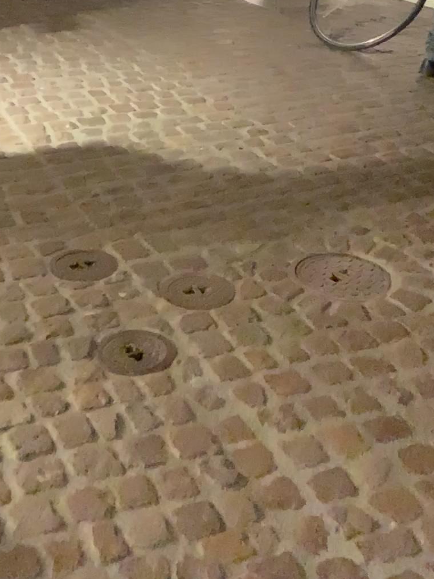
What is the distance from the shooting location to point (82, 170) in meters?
3.23

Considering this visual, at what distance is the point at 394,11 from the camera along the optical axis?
4.79 metres

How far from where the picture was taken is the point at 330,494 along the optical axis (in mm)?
1897

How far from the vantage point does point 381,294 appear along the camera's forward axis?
8.53 feet

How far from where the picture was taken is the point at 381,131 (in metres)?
3.71

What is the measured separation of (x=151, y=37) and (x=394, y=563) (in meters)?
3.45

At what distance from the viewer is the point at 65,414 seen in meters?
2.05

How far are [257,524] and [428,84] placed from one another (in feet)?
9.74

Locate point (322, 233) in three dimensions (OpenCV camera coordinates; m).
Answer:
(0.33, -0.18, 2.90)

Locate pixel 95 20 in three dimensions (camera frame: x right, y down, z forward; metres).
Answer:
(-0.66, -1.46, 4.81)

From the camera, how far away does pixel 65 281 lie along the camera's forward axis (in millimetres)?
2554

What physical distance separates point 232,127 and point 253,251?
1041 mm

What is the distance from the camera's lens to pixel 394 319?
8.16 ft

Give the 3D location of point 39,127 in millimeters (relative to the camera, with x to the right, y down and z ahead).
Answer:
(-706, -645, 3554)

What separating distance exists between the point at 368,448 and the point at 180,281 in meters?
0.80

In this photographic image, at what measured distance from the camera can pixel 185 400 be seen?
2.12m
